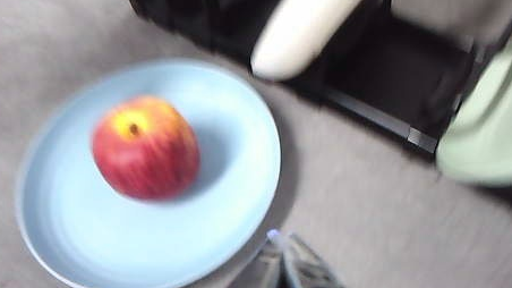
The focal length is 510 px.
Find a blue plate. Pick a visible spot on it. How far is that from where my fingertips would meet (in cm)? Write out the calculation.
Where the fingertips would meet: pixel (282, 250), depth ≈ 13.4 cm
Blue plate: pixel (111, 244), depth ≈ 37.4 cm
Forward = object depth - fingertip depth = 37.4 - 13.4 = 24.0 cm
Right of the fingertips ≈ -12.5 cm
Down from the fingertips ≈ 4.2 cm
Straight-line distance = √(forward² + right² + down²) = √(24.0² + (-12.5)² + 4.2²) = 27.4 cm
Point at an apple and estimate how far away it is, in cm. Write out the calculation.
Pixel: (144, 146)
Edge pixels: (114, 109), (178, 194)
Span in pixels = √((178 - 114)² + (194 - 109)²) = 106 px
Physical span ≈ 7.5 cm
Depth = focal length × physical span / span in pixels = 510 × 7.5 / 106 = 36.1 cm
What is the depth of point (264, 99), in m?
0.439
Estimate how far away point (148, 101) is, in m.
0.363
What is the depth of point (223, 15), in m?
0.461
